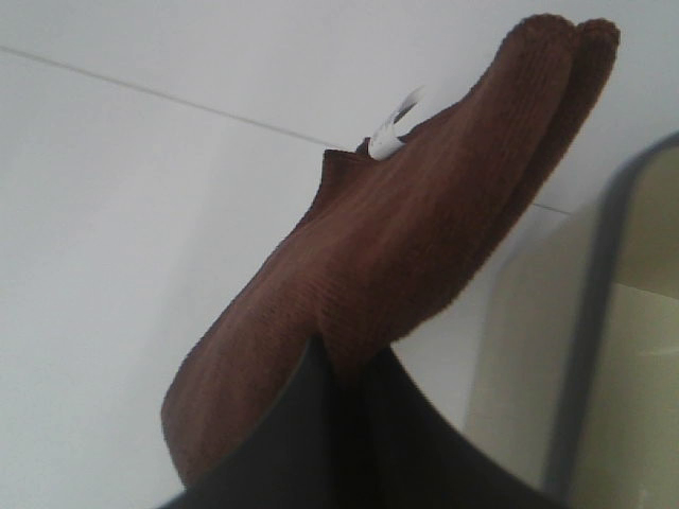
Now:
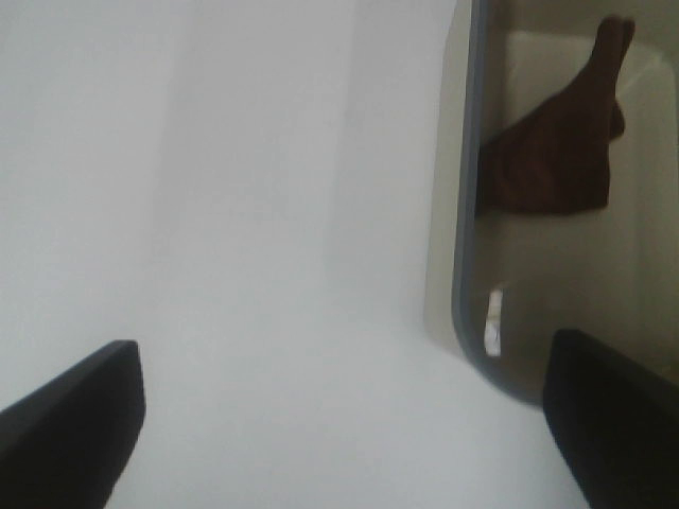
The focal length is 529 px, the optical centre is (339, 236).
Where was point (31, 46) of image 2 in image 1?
[25, 215]
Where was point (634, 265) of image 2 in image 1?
out of view
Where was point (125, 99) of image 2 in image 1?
[121, 297]
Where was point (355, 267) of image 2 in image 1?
out of view
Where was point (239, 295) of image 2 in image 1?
out of view
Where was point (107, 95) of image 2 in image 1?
[101, 290]
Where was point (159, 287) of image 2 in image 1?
out of view
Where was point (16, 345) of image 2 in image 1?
out of view
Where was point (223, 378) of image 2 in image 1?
out of view
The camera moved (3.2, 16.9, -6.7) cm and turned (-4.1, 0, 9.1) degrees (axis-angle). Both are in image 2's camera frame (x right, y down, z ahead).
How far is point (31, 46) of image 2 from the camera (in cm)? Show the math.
In image 1: (25, 215)
Lens distortion: small
Corrected for the turn = (25, 215) rotated by (4.1, 0, -9.1) degrees = (22, 227)
Parallax in y = 227 - 46 = 181 px
Pixels from centre = 227 - 236 = -9 px
Depth = (focal length * move down - pixels from centre * move ahead) / parallax = (529 * 16.9 - (-9) * (-6.7)) / 181 = (8940.1 - 60.3) / 181 = 8879.8 / 181 = 49.1 cm
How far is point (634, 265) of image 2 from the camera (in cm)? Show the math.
In image 1: out of view, so can't triangulate
Estimated depth ~ 46.2 cm
